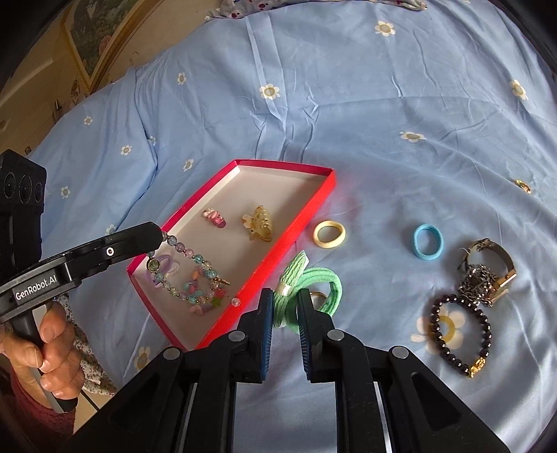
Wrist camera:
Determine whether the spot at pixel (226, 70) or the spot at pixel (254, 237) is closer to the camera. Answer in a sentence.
Between the spot at pixel (226, 70) and the spot at pixel (254, 237), the lens is nearest to the spot at pixel (254, 237).
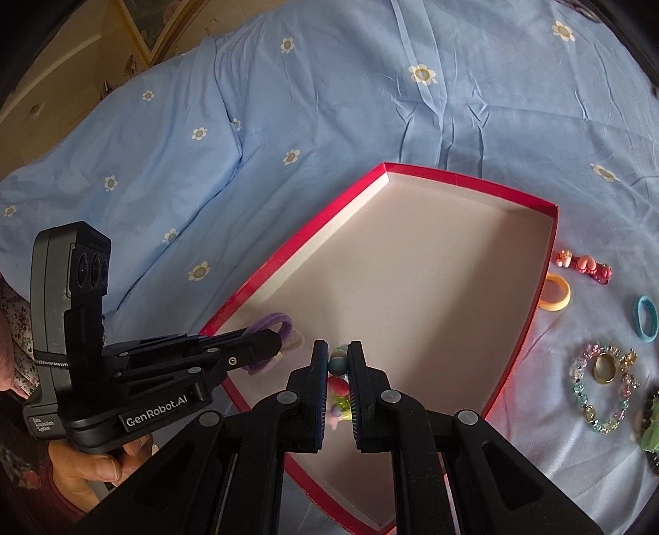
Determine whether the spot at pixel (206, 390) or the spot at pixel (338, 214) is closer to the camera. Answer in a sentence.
Between the spot at pixel (206, 390) and the spot at pixel (338, 214), the lens is nearest to the spot at pixel (206, 390).
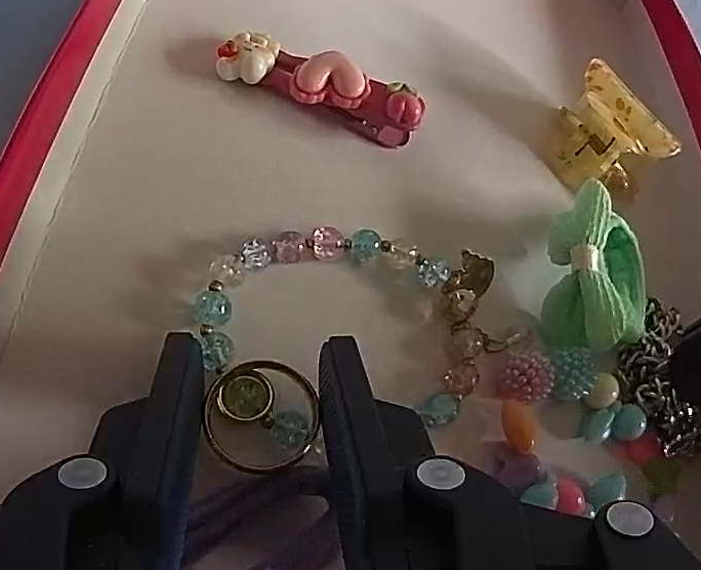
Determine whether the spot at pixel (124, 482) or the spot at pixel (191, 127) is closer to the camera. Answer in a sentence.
Between the spot at pixel (124, 482) and the spot at pixel (191, 127), the lens is nearest to the spot at pixel (124, 482).
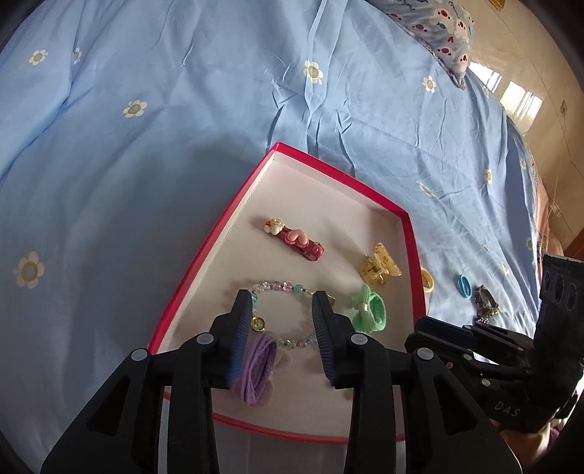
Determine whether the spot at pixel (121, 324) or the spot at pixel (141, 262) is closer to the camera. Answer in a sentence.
Between the spot at pixel (121, 324) and the spot at pixel (141, 262), the lens is nearest to the spot at pixel (121, 324).
